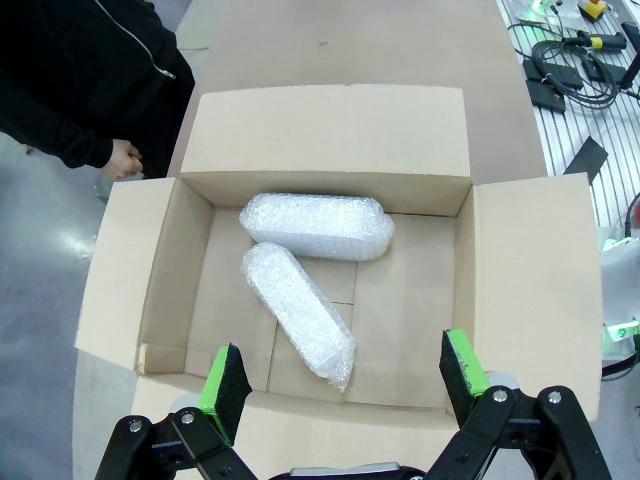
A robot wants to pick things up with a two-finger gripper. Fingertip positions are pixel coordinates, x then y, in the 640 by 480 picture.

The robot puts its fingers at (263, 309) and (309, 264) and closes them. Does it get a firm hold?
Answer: Yes

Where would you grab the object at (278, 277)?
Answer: [[280, 333], [334, 291]]

